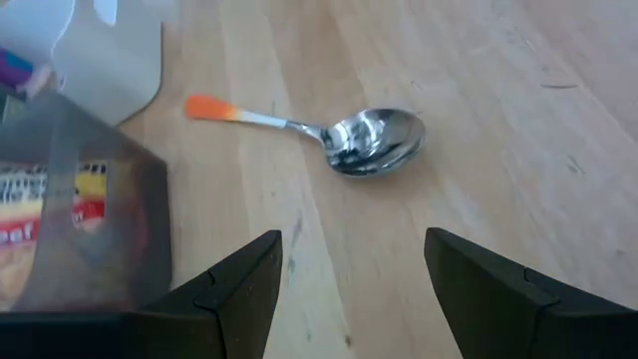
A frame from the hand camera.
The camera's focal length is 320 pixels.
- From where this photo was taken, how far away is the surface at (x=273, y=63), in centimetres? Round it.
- 24 cm
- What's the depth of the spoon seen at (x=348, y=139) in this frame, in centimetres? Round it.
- 17 cm
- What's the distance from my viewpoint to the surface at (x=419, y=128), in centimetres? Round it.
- 15 cm
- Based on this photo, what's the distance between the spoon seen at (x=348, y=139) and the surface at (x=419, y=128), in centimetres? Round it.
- 4 cm
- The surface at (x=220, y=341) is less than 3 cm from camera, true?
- Nope
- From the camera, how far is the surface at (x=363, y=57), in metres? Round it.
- 0.20 m
